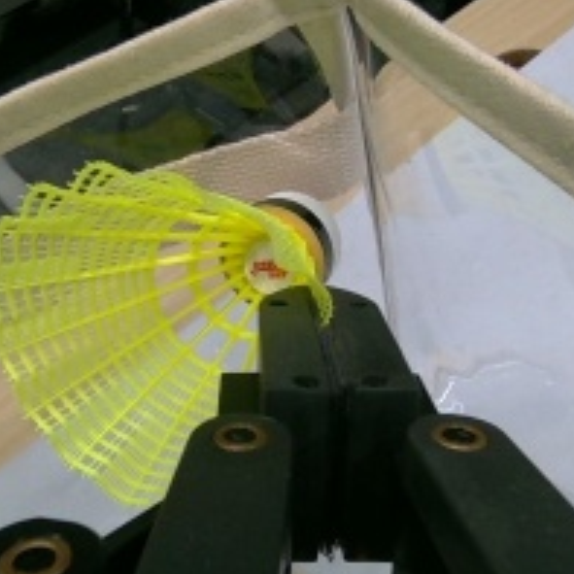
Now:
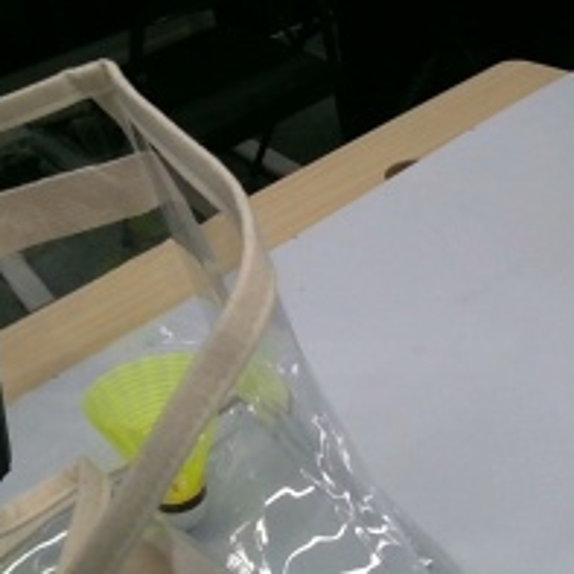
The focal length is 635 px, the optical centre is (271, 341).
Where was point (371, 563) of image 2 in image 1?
out of view
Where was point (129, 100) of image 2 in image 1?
[419, 37]
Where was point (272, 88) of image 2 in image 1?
out of view
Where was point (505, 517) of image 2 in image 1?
out of view
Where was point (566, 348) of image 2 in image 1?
out of view
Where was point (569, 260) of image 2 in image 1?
out of view
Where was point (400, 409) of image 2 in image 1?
out of view
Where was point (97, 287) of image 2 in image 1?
hidden
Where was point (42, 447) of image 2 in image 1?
hidden
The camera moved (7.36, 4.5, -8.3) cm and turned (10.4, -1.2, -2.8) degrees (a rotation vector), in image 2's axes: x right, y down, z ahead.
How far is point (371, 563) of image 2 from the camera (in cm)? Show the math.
In image 1: out of view, so can't triangulate
Depth ≈ 28.8 cm
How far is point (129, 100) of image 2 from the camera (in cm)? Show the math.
In image 1: (419, 37)
Lens distortion: small
Without the rotation = (419, 37) rotated by (-10.4, 1.2, 2.8) degrees = (434, 175)
Parallax in x = 434 − 129 = 305 px
Pixels from centre = 434 − 271 = 163 px
Depth = (focal length × move right − pixels from centre × move ahead) ÷ parallax = (635 × 7.36 − 163 × (-8.3)) ÷ 305 = (4673.6 − (-1352.9)) ÷ 305 = 6026.5 ÷ 305 = 19.8 cm
